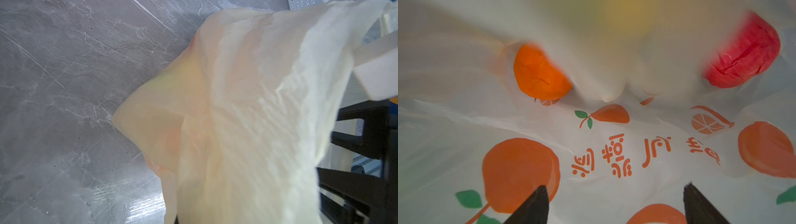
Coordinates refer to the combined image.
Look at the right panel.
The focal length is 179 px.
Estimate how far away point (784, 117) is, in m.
0.206
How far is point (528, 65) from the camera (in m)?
0.205
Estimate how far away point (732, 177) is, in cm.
21.4
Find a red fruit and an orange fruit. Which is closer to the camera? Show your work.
Red fruit: pixel (744, 54), depth ≈ 17.3 cm
Orange fruit: pixel (541, 76), depth ≈ 20.8 cm
Comparison: 17.3 < 20.8
Closer to the camera: red fruit
